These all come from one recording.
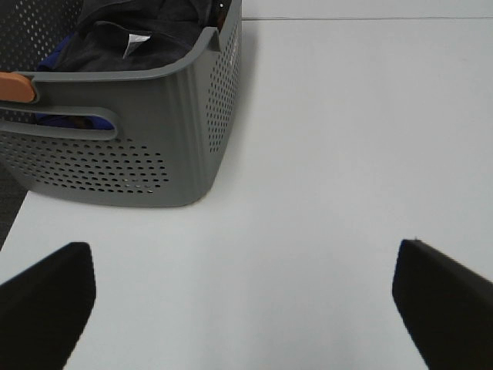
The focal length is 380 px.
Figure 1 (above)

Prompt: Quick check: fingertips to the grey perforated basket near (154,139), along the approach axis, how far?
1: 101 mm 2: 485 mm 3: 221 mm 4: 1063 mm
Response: 3

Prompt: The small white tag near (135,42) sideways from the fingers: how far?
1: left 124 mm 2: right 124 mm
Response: 1

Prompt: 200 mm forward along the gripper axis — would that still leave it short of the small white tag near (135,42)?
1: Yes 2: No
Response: 1

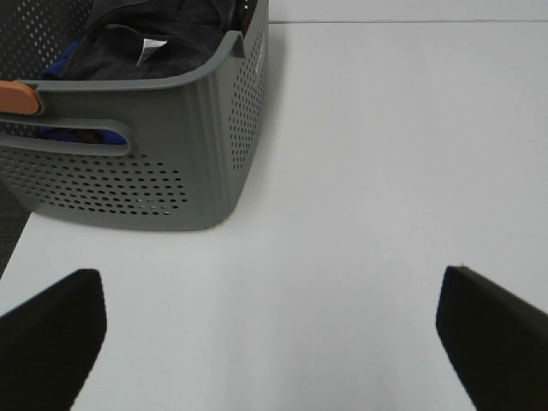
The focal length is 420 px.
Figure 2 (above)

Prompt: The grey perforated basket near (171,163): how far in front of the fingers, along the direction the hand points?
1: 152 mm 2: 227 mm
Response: 2

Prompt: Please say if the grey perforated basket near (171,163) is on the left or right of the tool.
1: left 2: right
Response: 1

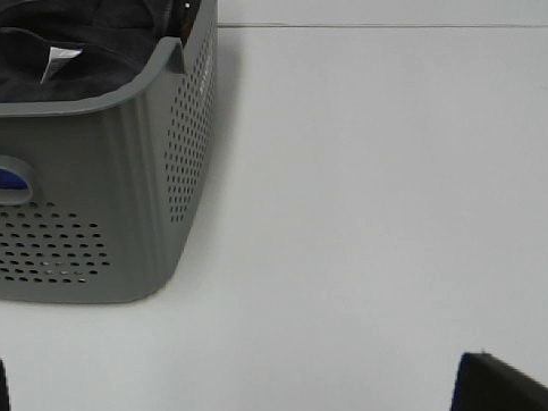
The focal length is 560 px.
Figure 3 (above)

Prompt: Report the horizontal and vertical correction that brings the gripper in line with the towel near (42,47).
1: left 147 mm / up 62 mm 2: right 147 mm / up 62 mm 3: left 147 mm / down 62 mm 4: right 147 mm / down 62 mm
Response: 1

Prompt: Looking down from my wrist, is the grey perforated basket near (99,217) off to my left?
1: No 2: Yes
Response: 2

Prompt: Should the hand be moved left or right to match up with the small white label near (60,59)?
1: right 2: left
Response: 2

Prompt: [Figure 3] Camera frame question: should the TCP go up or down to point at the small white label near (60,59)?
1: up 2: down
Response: 1

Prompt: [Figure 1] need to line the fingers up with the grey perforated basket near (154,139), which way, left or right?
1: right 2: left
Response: 2

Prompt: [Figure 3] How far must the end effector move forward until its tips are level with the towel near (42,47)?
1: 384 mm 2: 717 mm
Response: 1

